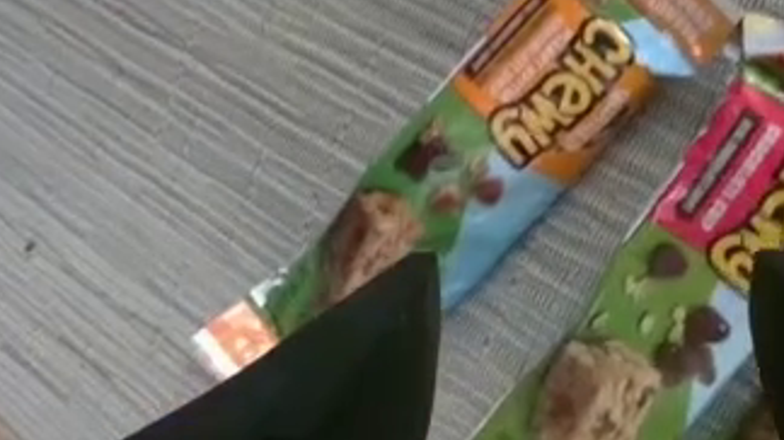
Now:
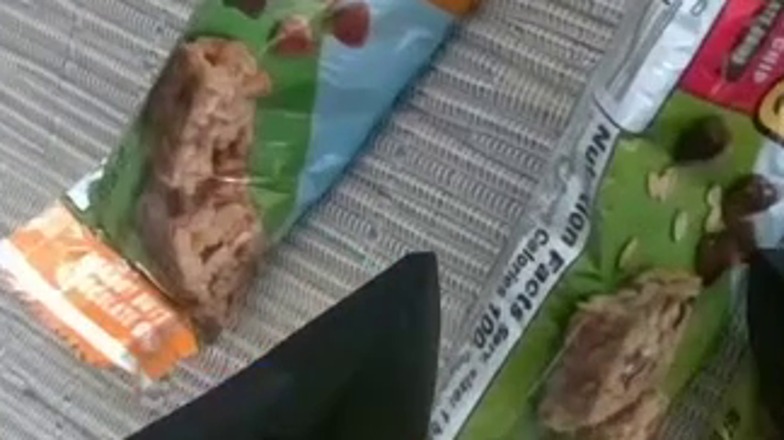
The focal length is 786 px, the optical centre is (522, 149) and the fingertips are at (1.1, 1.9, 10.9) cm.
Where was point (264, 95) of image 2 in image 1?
[420, 239]
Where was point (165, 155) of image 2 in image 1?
[338, 277]
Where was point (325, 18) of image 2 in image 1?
[471, 187]
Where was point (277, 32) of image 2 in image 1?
[434, 195]
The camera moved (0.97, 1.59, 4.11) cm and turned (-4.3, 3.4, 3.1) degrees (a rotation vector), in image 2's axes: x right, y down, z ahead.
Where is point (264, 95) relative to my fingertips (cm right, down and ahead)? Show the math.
Same point in image 1: (420, 239)
Lens distortion: small
Corrected for the turn = (420, 239) rotated by (4.3, -3.4, -3.1) degrees = (376, 187)
Disparity in x = 376 - 264 = 112 px
Pixels from centre = 376 - 522 = -146 px
Depth = (focal length * move right - pixels from centre * move ahead) / disparity = (786 * 0.97 - (-146) * 4.11) / 112 = (762.42 - (-600.06)) / 112 = 1362.48 / 112 = 12.2 cm
Right of the camera = (x - centre x) * depth / focal length = (264 - 522) * 12.2 / 786 = -4.0 cm
Down from the camera = (y - centre y) * depth / focal length = (95 - 149) * 12.2 / 786 = -0.8 cm
Offset = (right, down, depth) - fingertips = (-4.0, -0.8, 12.2) - (1.1, 1.9, 10.9) = (-5.1, -2.7, 1.3) cm
Between the fingers? no
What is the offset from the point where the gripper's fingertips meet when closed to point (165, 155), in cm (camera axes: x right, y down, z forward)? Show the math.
Same point in image 1: (338, 277)
Lens distortion: small
Corrected for the turn = (338, 277) rotated by (4.3, -3.4, -3.1) degrees = (296, 230)
Disparity in x = 296 - 165 = 131 px
Pixels from centre = 296 - 522 = -226 px
Depth = (focal length * move right - pixels from centre * move ahead) / disparity = (786 * 0.97 - (-226) * 4.11) / 131 = (762.42 - (-928.86)) / 131 = 1691.28 / 131 = 12.9 cm
Right of the camera = (x - centre x) * depth / focal length = (165 - 522) * 12.9 / 786 = -5.9 cm
Down from the camera = (y - centre y) * depth / focal length = (155 - 149) * 12.9 / 786 = 0.1 cm
Offset = (right, down, depth) - fingertips = (-5.9, 0.1, 12.9) - (1.1, 1.9, 10.9) = (-7.0, -1.8, 2.0) cm
Between the fingers? no
